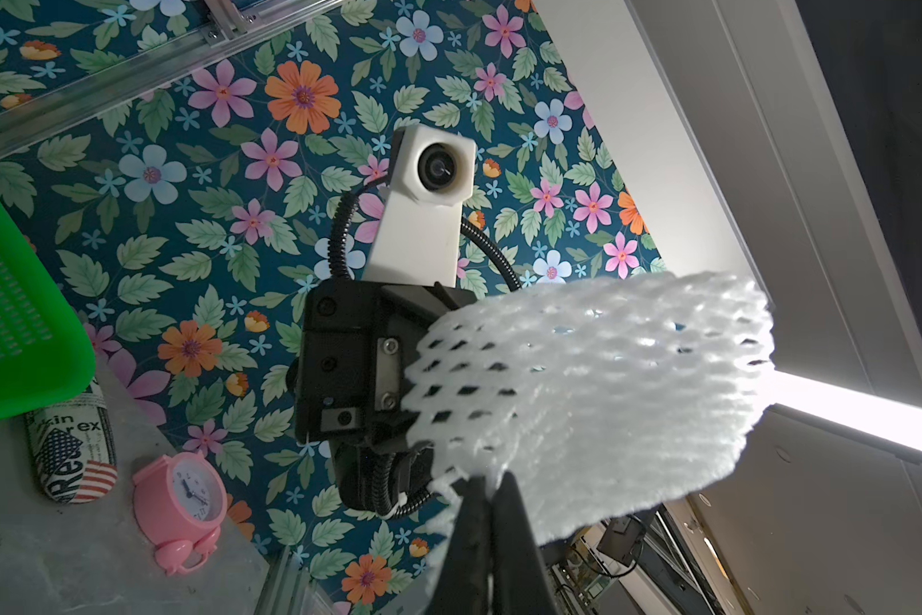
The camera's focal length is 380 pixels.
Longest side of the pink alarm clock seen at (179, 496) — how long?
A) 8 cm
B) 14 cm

B) 14 cm

